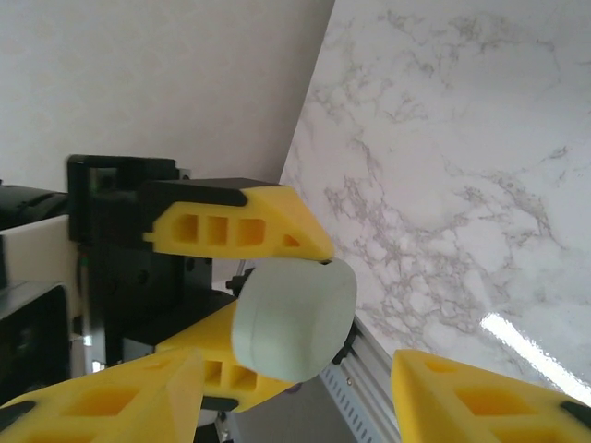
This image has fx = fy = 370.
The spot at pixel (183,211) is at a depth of 127 mm.
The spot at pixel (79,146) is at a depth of 610 mm.
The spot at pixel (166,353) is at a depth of 84 mm.
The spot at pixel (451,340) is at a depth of 366 mm.
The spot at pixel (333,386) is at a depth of 524 mm.
